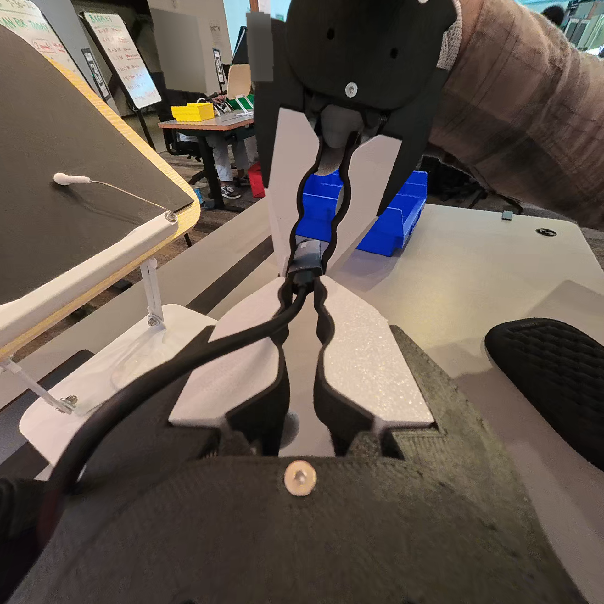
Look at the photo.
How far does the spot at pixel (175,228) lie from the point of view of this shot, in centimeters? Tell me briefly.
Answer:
27.5 cm or so.
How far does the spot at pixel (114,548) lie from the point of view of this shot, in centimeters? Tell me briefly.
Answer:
4.1 cm or so.
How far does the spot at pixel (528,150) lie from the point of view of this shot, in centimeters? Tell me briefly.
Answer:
21.0 cm or so.
